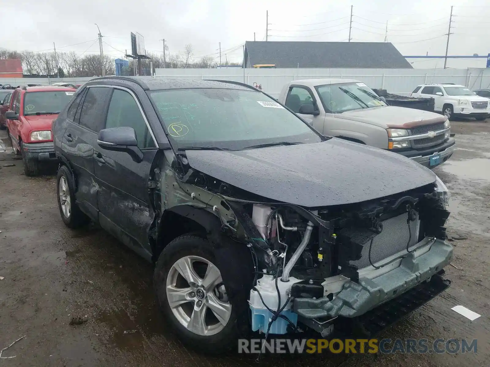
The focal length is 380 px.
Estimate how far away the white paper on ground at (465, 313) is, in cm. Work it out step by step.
Edges: (453, 306), (477, 318)
Physical size ≈ 22.6 cm
Size in pixels = sqrt((477 - 453)^2 + (318 - 306)^2) = 27 px
Distance = focal length * physical size / size in pixels = 380 * 22.6 / 27 = 318.1 cm
